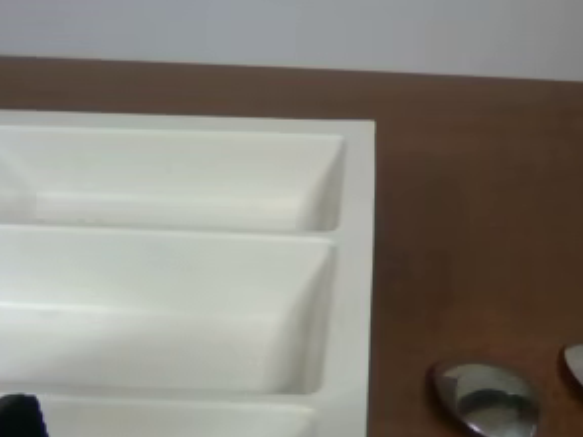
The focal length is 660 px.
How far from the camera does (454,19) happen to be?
57.3cm

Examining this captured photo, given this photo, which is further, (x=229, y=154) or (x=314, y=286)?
(x=229, y=154)

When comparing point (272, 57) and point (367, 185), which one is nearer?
point (367, 185)

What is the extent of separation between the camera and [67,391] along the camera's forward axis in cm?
25.9

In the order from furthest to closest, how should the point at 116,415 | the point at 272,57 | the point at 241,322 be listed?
the point at 272,57
the point at 241,322
the point at 116,415

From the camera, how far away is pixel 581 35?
562 millimetres

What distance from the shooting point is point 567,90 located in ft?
1.871

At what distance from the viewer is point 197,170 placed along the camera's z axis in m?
0.429

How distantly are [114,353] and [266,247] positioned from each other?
0.091m

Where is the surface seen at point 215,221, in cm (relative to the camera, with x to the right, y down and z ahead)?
(-4.7, 0.1, 42.2)

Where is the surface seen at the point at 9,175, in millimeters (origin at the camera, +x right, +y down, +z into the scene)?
(-183, -29, 446)

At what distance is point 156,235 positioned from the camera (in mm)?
336

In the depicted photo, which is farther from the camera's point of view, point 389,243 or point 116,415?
point 389,243

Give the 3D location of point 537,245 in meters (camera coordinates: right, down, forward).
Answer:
(0.152, 0.017, 0.393)

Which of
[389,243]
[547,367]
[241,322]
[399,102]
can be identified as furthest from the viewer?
[399,102]

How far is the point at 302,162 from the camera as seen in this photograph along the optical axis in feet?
1.366

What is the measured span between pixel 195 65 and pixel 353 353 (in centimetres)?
42.9

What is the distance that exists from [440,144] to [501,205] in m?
0.087

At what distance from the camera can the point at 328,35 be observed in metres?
0.601

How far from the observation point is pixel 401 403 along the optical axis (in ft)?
0.995

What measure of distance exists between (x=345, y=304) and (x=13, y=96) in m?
0.421

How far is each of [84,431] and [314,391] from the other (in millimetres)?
89

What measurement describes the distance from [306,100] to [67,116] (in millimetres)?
204
